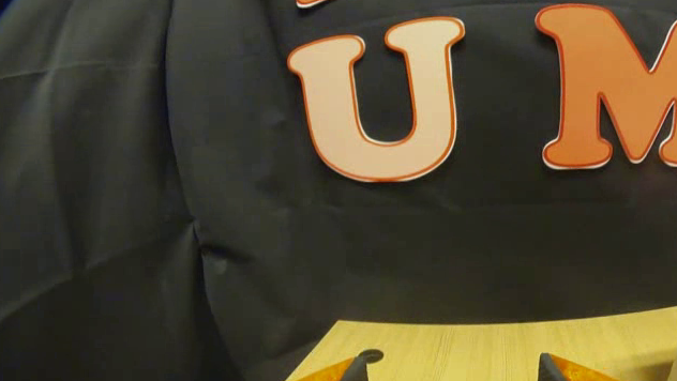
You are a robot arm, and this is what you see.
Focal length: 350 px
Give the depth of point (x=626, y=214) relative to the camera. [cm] 37.8 cm
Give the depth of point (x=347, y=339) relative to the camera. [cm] 54.3 cm
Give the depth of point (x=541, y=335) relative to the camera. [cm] 40.7 cm
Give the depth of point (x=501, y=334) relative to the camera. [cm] 44.6 cm
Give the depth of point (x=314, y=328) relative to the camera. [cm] 67.5 cm
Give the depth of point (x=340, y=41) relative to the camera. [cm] 51.6 cm
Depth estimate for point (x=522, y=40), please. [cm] 39.2 cm
